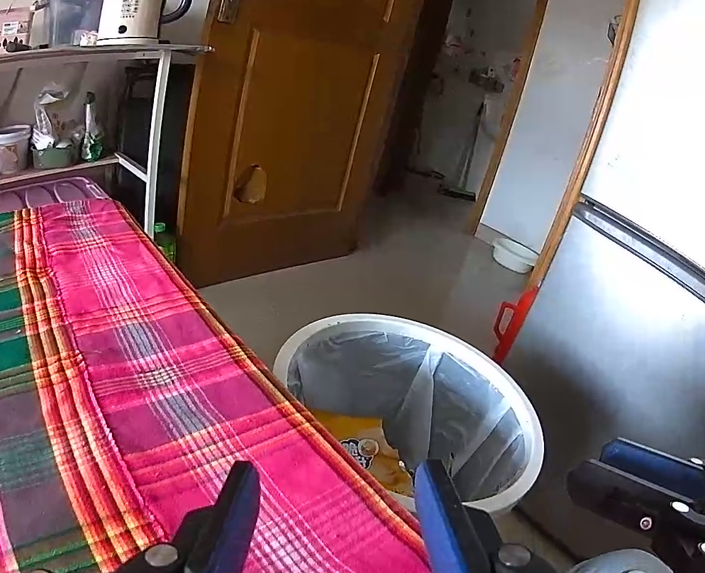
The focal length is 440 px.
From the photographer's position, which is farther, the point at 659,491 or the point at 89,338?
the point at 89,338

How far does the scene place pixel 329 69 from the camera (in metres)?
1.264

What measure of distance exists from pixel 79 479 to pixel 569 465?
802 millimetres

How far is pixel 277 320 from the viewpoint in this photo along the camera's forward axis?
50.10 inches

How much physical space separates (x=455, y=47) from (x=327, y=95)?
7.568ft

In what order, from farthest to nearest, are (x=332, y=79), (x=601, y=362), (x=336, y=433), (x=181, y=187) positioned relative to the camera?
(x=332, y=79) > (x=181, y=187) > (x=601, y=362) > (x=336, y=433)

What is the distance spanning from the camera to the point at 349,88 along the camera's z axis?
1.369 meters

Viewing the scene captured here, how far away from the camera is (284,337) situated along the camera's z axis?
1208 mm

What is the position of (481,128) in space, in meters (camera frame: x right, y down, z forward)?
(1.137, -1.435, 3.589)

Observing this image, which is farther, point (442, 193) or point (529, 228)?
point (442, 193)

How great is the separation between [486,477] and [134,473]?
32.7 cm

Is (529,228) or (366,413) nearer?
(366,413)

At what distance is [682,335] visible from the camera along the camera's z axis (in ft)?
1.751

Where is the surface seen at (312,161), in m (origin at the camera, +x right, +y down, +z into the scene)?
(-0.129, -0.422, 1.419)

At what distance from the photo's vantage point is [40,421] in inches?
7.25

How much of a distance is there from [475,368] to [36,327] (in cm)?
40.1

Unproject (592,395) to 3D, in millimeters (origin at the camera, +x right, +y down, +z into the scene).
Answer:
(421, 173, 662)

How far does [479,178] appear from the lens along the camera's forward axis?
3.612 meters

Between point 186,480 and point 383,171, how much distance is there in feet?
9.448

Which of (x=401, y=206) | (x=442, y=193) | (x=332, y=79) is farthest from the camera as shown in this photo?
(x=442, y=193)

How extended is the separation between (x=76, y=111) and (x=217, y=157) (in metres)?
0.439

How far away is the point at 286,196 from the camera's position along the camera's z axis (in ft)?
4.627

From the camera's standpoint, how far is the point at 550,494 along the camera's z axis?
0.737 meters
